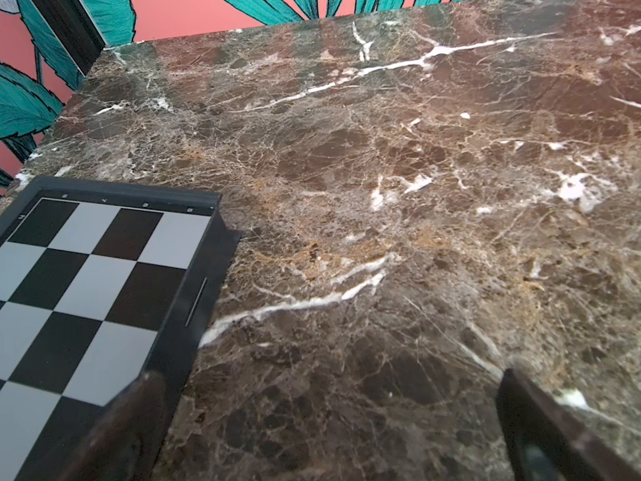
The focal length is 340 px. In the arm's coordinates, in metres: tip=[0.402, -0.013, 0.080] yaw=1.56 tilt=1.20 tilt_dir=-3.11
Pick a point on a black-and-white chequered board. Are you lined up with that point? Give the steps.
Black-and-white chequered board: at (35, 310)
Spot straight below the gripper: (346, 432)
Error right in the image ≈ -0.136 m
Error up in the image ≈ 0.042 m
Image right, in the arm's axes = (cos(yaw), sin(yaw)) = (cos(1.56), sin(1.56)) = (0.011, 1.000)
Image up, in the arm's axes = (-sin(yaw), cos(yaw)) = (-1.000, 0.011)
Move = error right × image right + error up × image up = -0.136 × (0.011, 1.000) + 0.042 × (-1.000, 0.011) = (-0.043, -0.136) m
New position = tip + move = (0.402, -0.013) + (-0.043, -0.136) = (0.359, -0.149) m
Length of the move = √((-0.043)² + (-0.136)²) = 0.143 m
Lined up (within 0.02 m)? 0.143 ≥ 0.02, so no
